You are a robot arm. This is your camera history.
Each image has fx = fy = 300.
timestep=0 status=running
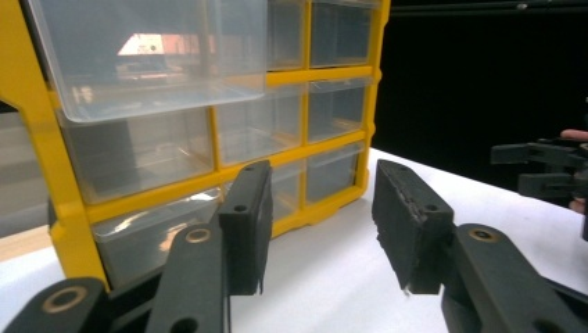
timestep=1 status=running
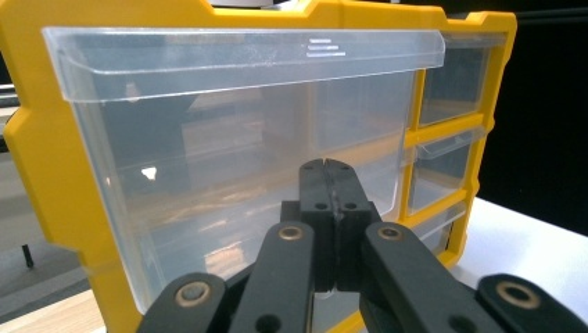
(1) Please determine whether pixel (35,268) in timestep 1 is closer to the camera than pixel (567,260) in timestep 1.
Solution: no
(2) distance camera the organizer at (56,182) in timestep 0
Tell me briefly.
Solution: That's 22 cm.
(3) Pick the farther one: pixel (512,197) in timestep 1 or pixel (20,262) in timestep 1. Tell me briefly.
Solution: Pixel (20,262) in timestep 1 is further.
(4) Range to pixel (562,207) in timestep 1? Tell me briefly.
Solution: 104 cm, roughly.
